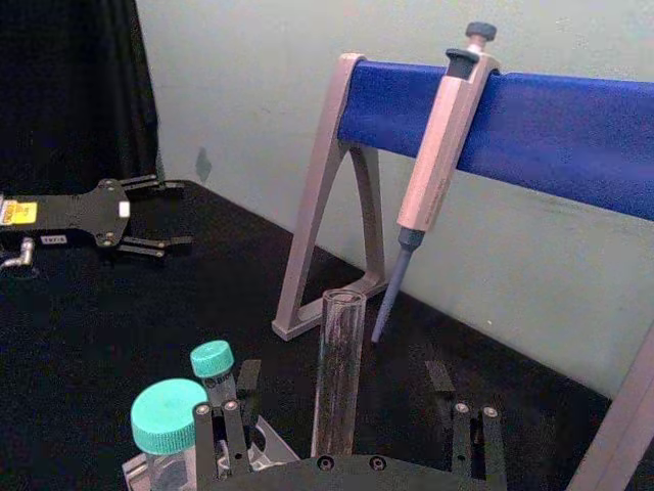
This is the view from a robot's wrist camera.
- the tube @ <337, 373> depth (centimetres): 14
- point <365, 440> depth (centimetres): 32
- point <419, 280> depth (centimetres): 49
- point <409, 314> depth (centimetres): 47
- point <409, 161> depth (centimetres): 46
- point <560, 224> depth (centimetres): 36
